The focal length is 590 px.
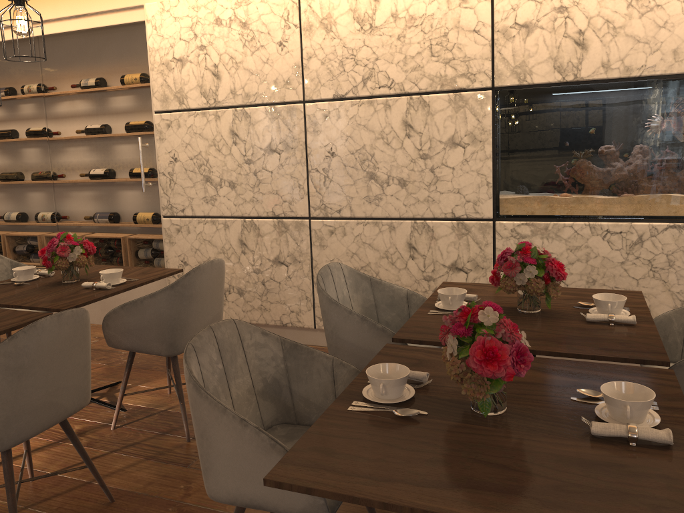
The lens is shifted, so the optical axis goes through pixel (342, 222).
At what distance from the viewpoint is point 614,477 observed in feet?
4.03

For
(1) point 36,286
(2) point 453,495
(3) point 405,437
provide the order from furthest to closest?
(1) point 36,286 → (3) point 405,437 → (2) point 453,495

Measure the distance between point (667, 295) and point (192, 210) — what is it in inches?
126

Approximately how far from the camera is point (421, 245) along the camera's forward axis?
382 cm

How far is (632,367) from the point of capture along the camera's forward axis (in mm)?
1798

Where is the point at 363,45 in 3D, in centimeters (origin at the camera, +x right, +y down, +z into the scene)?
(14, -113, 378)

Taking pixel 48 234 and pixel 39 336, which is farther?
pixel 48 234

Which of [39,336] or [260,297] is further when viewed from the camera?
[260,297]

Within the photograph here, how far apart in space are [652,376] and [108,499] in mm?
2136

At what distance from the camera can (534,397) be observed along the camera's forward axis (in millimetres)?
1620

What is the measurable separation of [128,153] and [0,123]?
141 centimetres

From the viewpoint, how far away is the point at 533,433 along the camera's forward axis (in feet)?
4.66

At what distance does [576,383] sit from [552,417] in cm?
25

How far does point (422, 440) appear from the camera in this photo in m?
1.41

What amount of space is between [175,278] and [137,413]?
4.82 ft

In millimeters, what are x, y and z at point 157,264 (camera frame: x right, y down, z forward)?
(-1457, 334, 4681)

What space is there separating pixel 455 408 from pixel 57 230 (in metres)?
4.42

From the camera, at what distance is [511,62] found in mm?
3466

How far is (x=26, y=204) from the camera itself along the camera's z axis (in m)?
5.14

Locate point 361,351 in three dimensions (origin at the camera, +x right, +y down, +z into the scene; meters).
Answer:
(0.08, 0.55, 2.49)

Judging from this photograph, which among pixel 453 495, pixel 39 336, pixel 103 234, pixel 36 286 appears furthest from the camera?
pixel 103 234

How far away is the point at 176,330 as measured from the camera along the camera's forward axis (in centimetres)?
287
